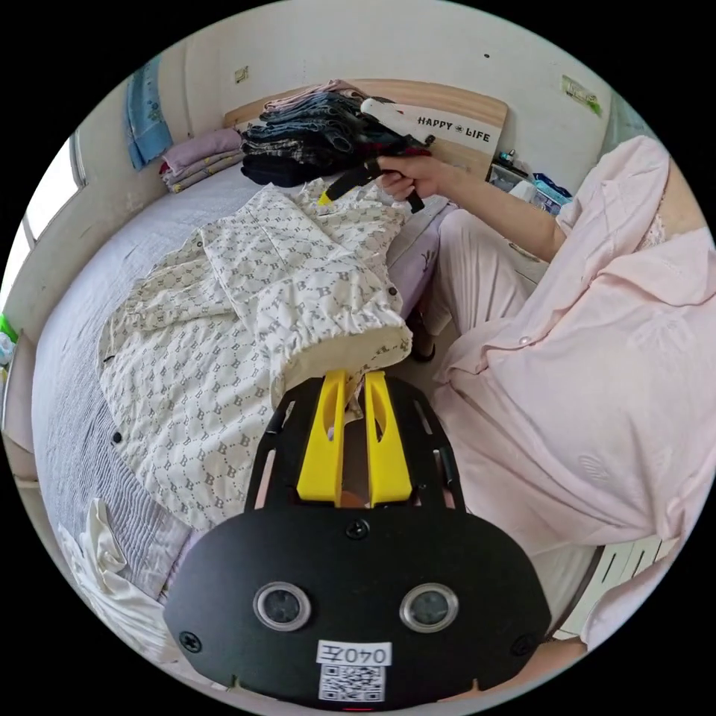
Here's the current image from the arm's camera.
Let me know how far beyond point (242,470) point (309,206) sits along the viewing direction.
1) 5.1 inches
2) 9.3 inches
2) 9.3 inches
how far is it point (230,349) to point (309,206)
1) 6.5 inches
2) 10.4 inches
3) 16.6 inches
3) 16.6 inches
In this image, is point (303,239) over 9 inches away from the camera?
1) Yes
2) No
1) Yes
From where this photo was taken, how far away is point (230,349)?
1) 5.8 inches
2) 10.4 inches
2) 10.4 inches
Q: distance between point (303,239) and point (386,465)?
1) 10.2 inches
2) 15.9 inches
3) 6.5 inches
2) 15.9 inches
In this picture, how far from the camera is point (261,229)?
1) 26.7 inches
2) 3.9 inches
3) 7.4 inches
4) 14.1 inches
4) 14.1 inches
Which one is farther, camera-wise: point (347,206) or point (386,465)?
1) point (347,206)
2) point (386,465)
1) point (347,206)
